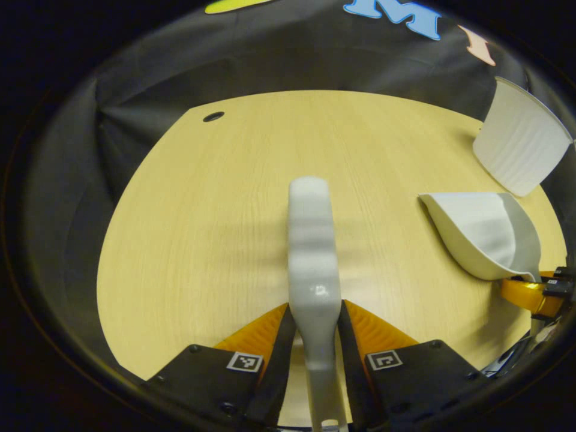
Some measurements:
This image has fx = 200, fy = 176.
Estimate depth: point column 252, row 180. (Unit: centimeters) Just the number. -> 26.8
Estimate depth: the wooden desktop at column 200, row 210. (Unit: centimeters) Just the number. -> 25.0
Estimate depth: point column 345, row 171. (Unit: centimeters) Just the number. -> 26.2
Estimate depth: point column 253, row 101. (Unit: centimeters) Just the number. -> 45.6
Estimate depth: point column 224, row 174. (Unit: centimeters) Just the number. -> 28.4
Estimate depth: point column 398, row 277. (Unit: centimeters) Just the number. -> 17.1
